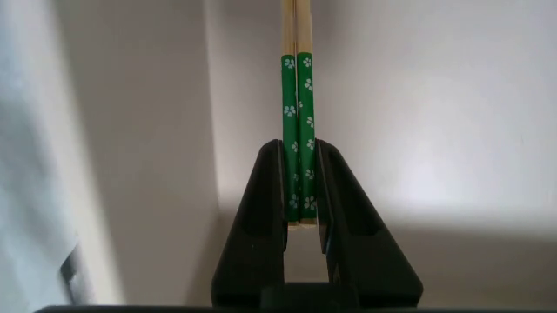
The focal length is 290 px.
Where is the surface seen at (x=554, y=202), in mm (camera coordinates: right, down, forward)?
(242, 41, 247)

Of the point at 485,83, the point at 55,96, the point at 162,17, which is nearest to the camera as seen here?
the point at 55,96

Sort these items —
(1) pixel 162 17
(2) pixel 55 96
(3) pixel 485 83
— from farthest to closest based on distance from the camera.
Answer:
1. (3) pixel 485 83
2. (1) pixel 162 17
3. (2) pixel 55 96

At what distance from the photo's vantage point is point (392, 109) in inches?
9.70

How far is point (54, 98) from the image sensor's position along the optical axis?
0.105m

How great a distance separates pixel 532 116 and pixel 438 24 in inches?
4.33

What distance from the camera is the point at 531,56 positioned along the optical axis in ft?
0.711

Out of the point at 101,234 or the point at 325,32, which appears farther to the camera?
the point at 325,32

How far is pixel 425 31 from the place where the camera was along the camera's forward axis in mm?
221

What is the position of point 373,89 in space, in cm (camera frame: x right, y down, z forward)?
(8.2, -5.7, 24.2)

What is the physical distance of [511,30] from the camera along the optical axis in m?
0.212

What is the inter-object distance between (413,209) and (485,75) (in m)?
0.130

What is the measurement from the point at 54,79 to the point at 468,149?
0.949 feet

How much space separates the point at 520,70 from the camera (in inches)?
8.70

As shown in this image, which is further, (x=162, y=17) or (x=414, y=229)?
(x=414, y=229)

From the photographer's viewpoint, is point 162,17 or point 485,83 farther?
point 485,83

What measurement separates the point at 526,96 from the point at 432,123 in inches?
2.83

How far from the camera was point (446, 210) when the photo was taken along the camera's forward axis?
26.5cm

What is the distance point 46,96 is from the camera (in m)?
0.104

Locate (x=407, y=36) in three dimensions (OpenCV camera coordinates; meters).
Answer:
(0.103, -0.095, 0.224)

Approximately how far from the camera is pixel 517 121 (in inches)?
9.22

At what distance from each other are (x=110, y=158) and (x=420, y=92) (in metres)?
0.232
